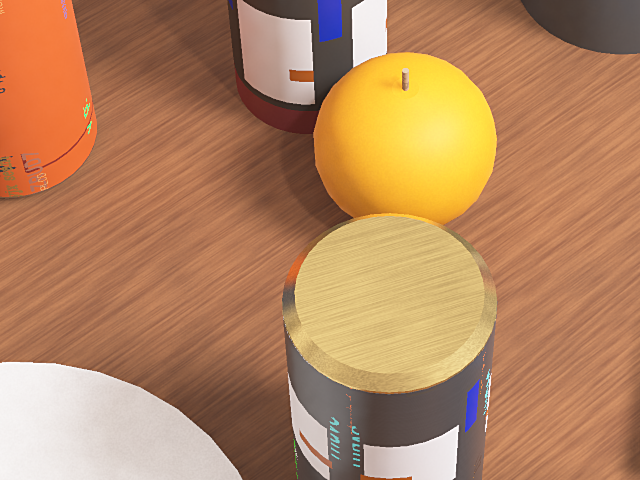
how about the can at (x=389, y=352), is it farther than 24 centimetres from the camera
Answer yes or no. yes
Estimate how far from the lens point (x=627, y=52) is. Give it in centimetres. 75.9 centimetres or so.
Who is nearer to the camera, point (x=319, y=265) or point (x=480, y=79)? Point (x=319, y=265) sits closer.
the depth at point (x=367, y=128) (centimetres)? Point (x=367, y=128) sits about 66.3 centimetres away.
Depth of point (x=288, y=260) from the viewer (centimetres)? Roughly 70.3 centimetres from the viewpoint.
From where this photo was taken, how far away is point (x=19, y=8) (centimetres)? It's about 64.0 centimetres away.
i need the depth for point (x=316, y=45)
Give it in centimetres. I'd say 69.5 centimetres.
